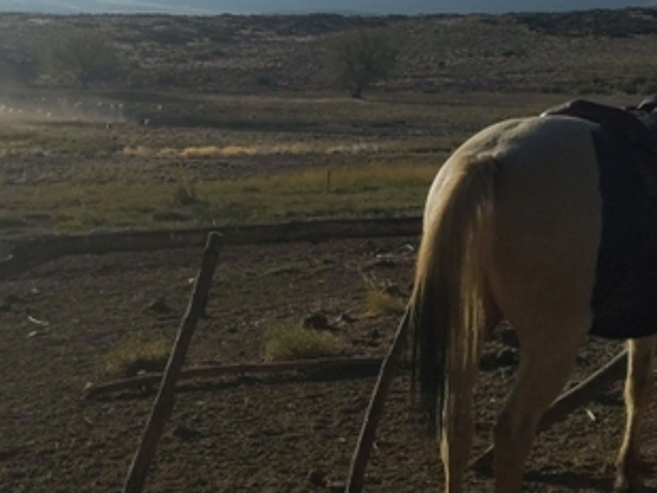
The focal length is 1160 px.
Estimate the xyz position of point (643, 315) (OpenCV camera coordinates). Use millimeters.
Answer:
(1438, 316, 5236)

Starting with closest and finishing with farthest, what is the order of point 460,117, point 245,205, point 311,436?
point 311,436
point 245,205
point 460,117

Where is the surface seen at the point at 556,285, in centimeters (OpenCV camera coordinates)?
(99, 17, 500)

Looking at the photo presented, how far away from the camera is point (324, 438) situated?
8021 mm

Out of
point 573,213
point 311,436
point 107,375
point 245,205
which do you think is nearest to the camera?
point 573,213

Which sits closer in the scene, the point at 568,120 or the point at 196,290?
the point at 568,120

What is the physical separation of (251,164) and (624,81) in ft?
153

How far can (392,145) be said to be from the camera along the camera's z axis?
37.6 meters

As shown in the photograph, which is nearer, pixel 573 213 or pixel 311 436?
pixel 573 213

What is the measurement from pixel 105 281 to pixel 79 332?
3019mm

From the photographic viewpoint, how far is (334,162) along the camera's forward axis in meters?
31.7

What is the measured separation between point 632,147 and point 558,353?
1.03 metres

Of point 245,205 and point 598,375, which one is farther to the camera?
point 245,205

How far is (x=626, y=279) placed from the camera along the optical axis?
201 inches

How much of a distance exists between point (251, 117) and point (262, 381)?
46.0 m

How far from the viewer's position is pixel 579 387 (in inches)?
284

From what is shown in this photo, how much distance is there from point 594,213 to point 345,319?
6.85 meters

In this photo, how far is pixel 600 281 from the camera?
199 inches

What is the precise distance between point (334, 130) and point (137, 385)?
39.8m

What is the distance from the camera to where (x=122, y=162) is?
33.3 meters

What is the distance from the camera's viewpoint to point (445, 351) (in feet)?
16.5

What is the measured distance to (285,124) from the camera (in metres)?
51.9

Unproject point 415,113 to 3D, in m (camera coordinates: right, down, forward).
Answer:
(4.25, -6.44, 56.34)
